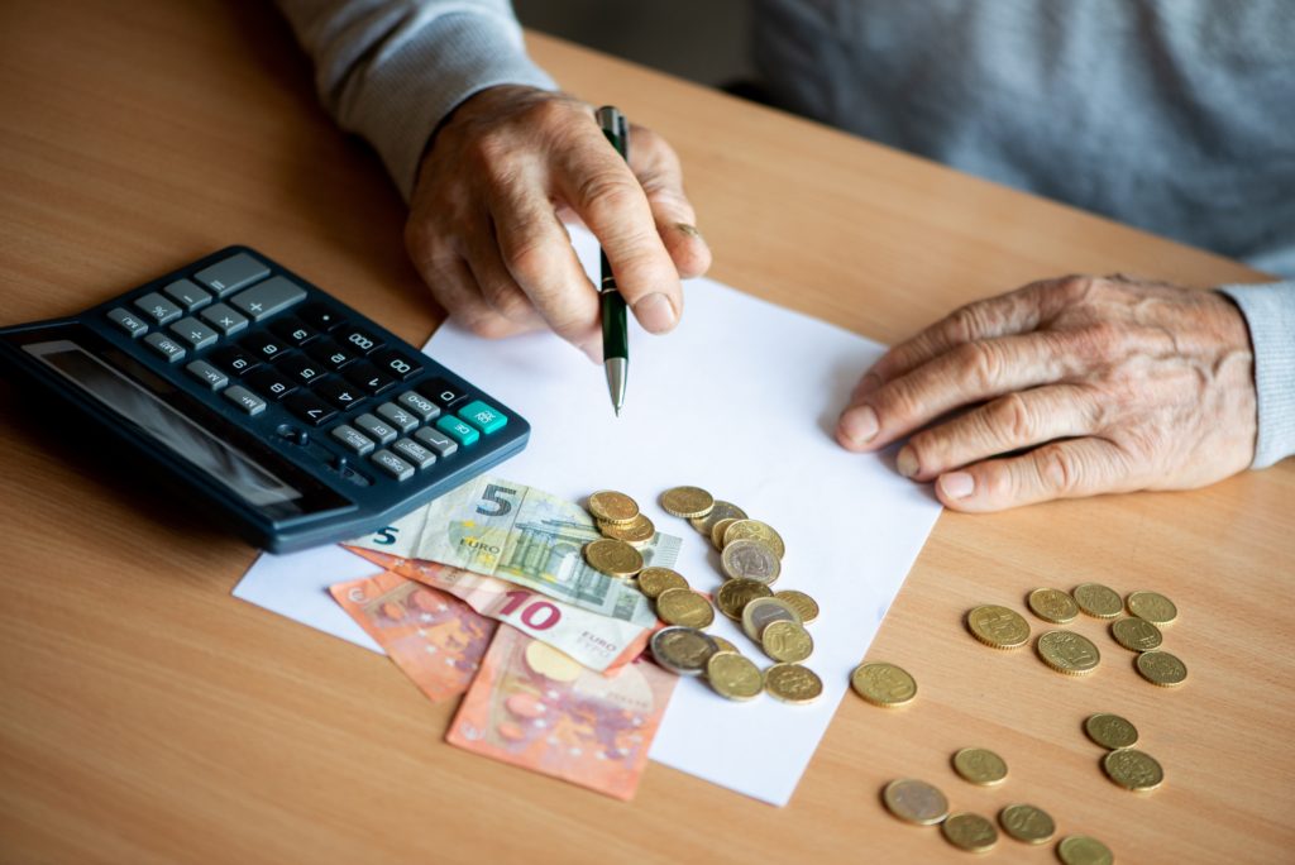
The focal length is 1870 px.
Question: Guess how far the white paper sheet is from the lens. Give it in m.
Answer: 0.759 metres

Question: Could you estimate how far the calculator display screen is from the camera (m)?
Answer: 0.672 metres

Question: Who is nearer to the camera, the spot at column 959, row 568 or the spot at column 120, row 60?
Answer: The spot at column 959, row 568

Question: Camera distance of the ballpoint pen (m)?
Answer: 0.756 metres

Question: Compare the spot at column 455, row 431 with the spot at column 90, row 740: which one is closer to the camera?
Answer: The spot at column 90, row 740

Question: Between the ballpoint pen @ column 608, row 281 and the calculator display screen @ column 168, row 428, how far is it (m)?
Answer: 0.187 metres

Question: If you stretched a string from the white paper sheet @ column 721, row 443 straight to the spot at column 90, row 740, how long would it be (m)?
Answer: 0.275 metres

